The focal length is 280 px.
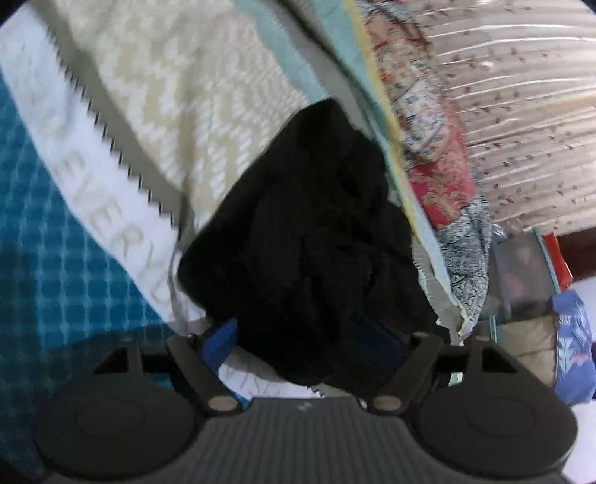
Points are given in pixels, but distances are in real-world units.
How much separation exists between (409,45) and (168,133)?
807 mm

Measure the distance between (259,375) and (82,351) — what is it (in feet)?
0.382

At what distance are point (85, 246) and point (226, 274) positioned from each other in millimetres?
74

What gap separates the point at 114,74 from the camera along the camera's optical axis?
0.360 ft

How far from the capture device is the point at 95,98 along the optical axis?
101mm

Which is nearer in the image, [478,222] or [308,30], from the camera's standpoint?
[308,30]

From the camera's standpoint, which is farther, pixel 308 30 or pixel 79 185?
pixel 308 30

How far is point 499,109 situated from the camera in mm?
910

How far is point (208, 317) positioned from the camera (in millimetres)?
145

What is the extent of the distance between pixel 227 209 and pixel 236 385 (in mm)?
108

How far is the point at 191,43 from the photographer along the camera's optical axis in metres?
0.165

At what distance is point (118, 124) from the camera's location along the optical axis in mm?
115

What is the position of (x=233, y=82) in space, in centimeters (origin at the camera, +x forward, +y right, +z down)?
(20.1, -6.2, -15.1)

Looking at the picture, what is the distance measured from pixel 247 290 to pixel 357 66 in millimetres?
516

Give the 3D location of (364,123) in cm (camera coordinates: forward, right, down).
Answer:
(47.5, 11.2, -25.1)

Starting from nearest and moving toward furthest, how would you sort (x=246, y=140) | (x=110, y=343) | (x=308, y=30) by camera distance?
(x=110, y=343), (x=246, y=140), (x=308, y=30)

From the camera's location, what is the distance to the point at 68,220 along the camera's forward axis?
9.1cm

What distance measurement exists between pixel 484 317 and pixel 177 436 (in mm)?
1293

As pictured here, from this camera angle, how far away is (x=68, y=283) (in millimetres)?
86

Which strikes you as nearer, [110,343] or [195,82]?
[110,343]

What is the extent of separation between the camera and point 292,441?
4.7 centimetres

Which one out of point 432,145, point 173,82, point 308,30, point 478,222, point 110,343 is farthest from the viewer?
point 478,222

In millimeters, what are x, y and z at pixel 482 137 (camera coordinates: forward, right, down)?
(1055, 863, -578)
